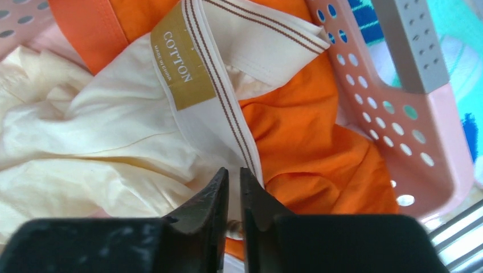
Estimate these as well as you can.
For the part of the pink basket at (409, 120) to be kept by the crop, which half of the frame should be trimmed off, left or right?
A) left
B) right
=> A
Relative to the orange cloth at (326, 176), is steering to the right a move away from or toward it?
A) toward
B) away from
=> A
